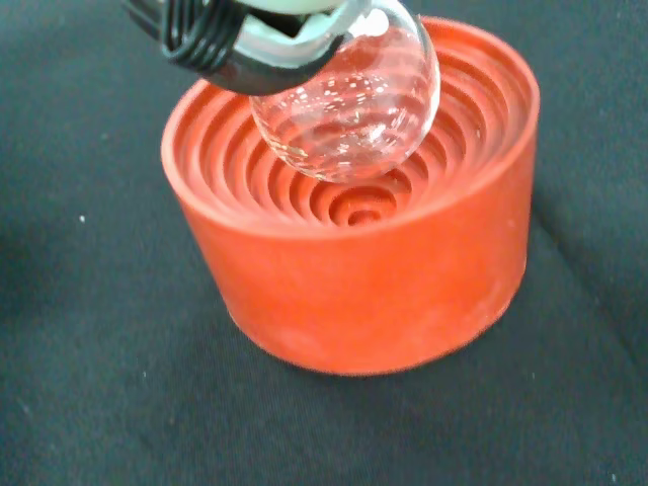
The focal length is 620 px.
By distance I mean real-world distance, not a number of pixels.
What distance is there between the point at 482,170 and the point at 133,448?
0.109 metres

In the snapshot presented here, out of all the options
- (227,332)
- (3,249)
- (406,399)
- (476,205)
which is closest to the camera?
(476,205)

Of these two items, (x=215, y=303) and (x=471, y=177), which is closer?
(x=471, y=177)

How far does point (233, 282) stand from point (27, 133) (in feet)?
0.521

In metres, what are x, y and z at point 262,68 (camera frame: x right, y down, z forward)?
(-0.012, -0.032, 0.114)

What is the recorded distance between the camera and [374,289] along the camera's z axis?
13.7 cm

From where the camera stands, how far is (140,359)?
0.175 m

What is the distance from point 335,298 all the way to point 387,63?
5.5cm

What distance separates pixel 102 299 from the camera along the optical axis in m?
0.192

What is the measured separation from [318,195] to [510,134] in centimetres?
5.4

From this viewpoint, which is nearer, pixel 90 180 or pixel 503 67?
pixel 503 67

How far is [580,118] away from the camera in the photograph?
21.6 centimetres

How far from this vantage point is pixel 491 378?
15.5 cm

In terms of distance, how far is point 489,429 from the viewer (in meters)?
0.146

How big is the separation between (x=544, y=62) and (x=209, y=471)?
0.192 metres

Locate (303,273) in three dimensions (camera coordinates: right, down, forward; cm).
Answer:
(-0.5, 0.7, 13.5)

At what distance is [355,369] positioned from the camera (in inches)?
6.17

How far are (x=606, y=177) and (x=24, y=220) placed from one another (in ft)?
0.650

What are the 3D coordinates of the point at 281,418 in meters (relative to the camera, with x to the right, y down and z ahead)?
(-0.011, 0.044, 0.156)

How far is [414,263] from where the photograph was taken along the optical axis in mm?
134

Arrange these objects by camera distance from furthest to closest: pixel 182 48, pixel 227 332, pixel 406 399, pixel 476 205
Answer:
1. pixel 227 332
2. pixel 406 399
3. pixel 476 205
4. pixel 182 48

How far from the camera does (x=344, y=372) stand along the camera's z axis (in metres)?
0.158
